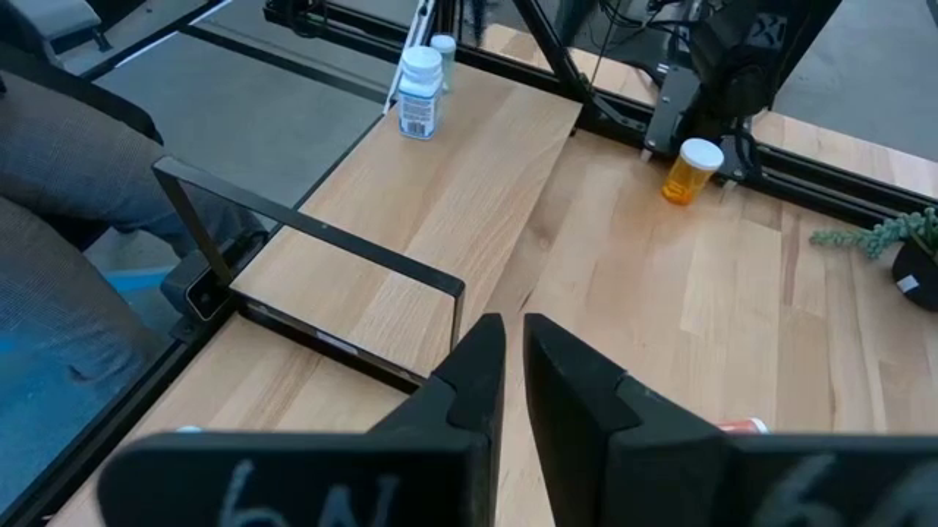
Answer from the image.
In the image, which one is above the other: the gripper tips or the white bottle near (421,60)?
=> the white bottle near (421,60)
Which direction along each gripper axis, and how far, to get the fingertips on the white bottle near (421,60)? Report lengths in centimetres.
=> left by 5.8, then up by 7.6, then forward by 40.4
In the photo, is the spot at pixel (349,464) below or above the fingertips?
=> below
